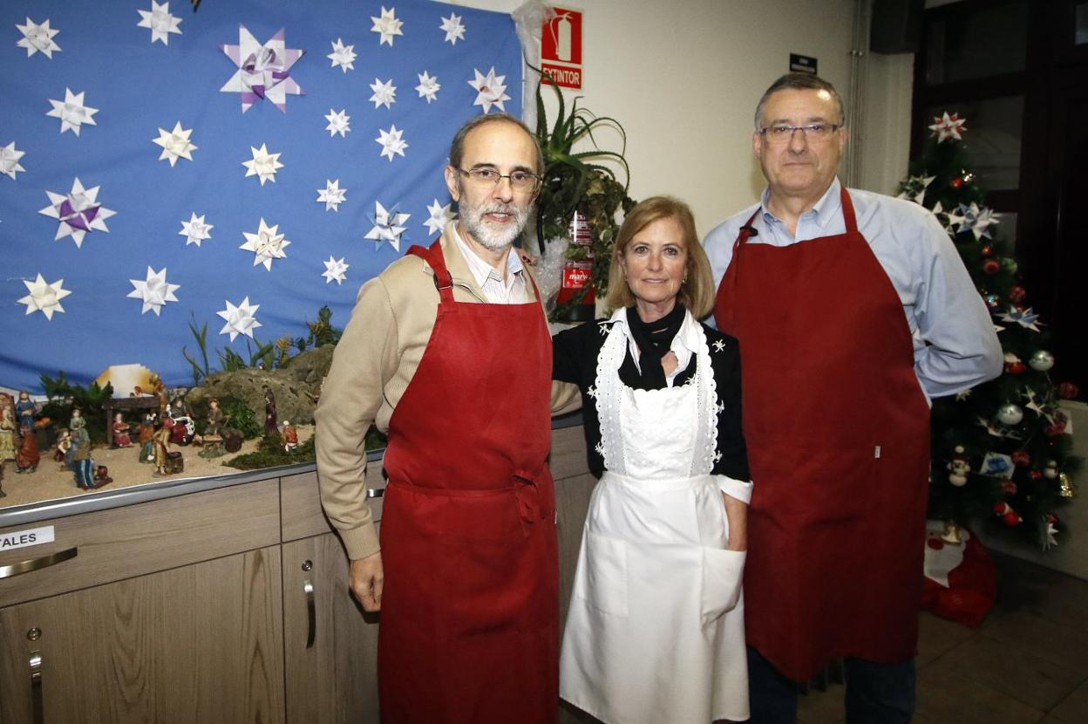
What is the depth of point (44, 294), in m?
1.87
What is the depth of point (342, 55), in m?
2.26
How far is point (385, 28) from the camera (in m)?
2.33
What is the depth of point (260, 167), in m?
2.15
